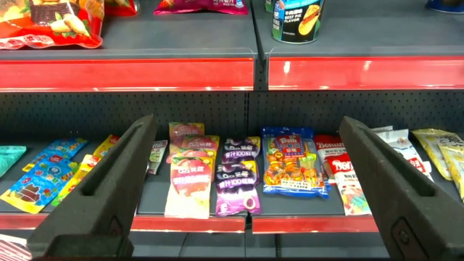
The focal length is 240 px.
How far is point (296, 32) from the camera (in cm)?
31.0
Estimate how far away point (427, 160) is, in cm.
70.0
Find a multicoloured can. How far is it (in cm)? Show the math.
Position in the image: (297, 18)
Edge pixels: (272, 21), (320, 21)
Span in the image = 320 - 272 = 48 px
True span ≈ 6.1 cm
Depth = focal length · true span / span in the image = 240 · 6.1 / 48 = 30.5 cm
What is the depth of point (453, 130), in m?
0.792
